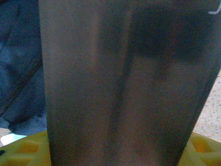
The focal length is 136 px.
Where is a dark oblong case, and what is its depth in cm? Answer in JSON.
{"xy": [121, 86], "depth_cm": 5.4}
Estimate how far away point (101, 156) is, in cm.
6.9
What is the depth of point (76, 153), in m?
0.069
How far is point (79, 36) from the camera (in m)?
0.048
